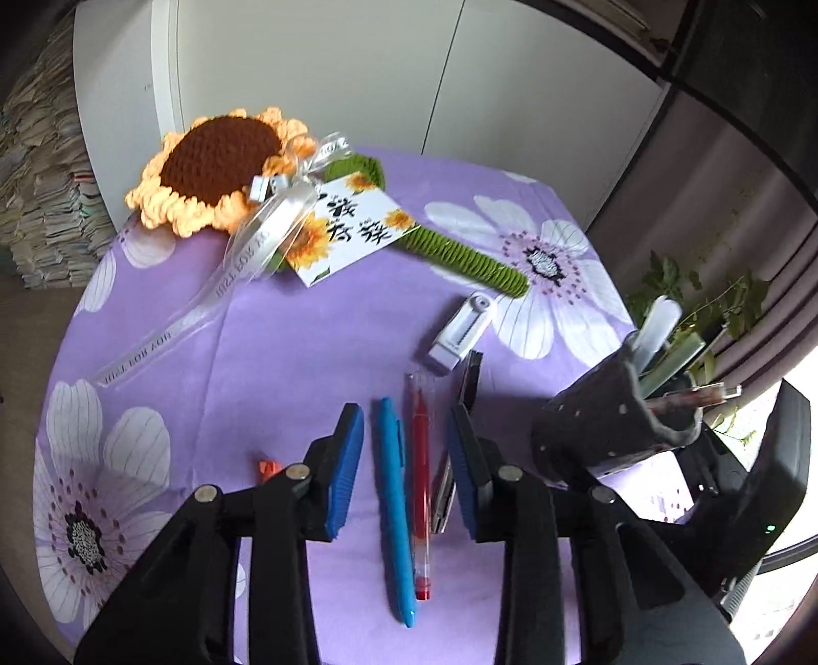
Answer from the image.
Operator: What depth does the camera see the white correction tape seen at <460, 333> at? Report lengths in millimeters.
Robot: ~219 mm
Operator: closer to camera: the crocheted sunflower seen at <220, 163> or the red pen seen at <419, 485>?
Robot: the red pen
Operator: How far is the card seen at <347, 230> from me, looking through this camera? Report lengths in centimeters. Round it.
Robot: ~23 cm
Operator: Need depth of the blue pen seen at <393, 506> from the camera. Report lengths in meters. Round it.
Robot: ~0.15 m
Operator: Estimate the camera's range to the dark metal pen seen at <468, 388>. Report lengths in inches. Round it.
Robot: ~8 in
